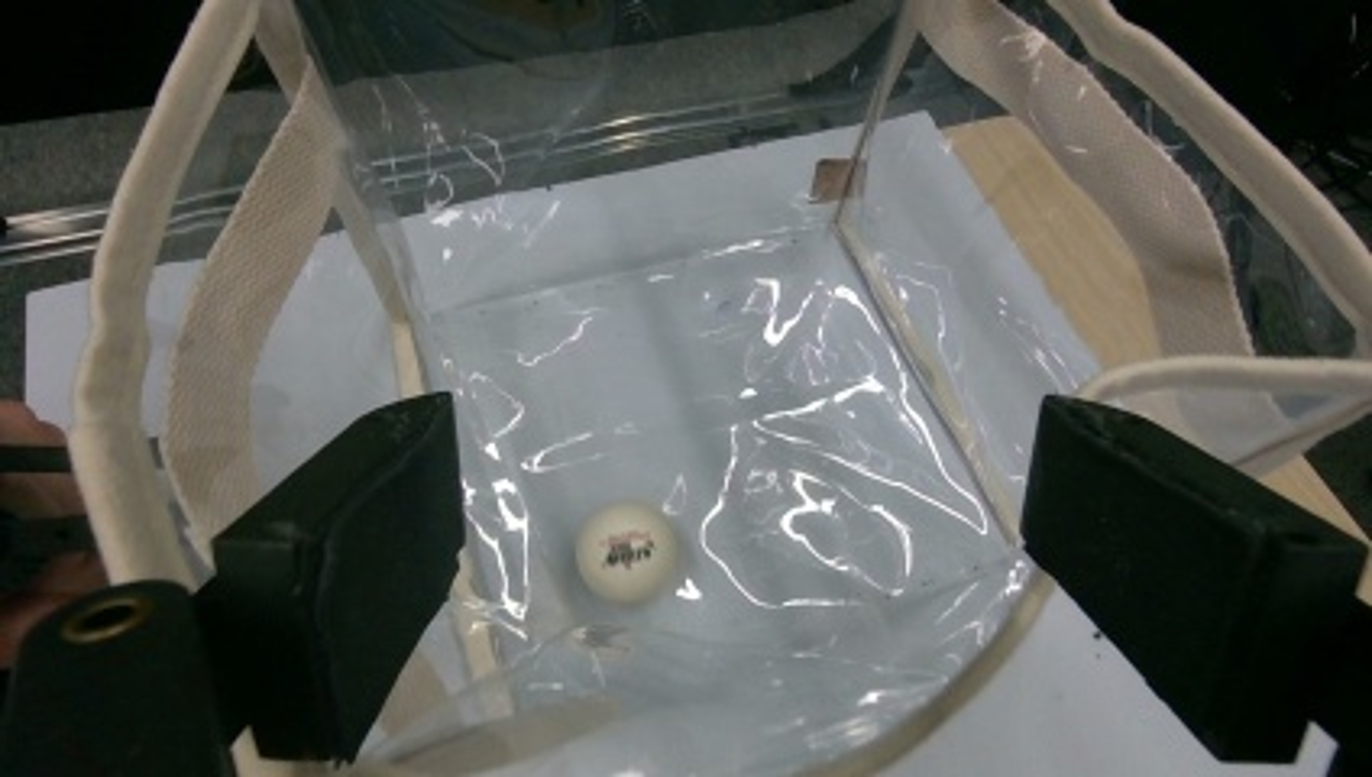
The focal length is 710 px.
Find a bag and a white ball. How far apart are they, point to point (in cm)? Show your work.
Bag: pixel (749, 250), depth ~ 38.2 cm
White ball: pixel (626, 542), depth ~ 30.2 cm
Offset in the image plane ~ 15.3 cm
Depth offset = 38.2 - 30.2 = 8.0 cm
Total distance = sqrt(offset in the image plane**2 + depth offset**2) = sqrt(15.3**2 + 8.0**2) = 17.3 cm
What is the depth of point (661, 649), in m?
0.287
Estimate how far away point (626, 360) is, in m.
0.347
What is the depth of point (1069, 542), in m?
0.087
